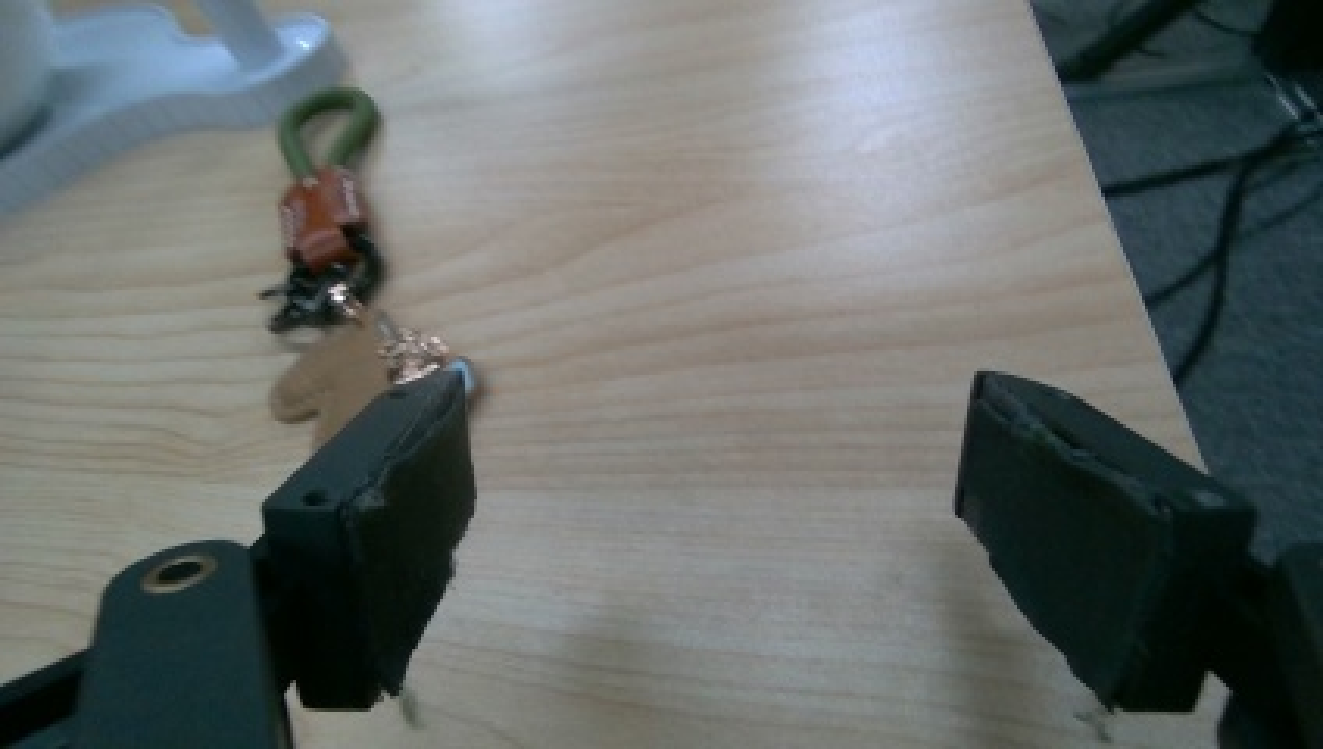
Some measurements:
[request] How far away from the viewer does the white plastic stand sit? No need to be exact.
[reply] 294 millimeters.
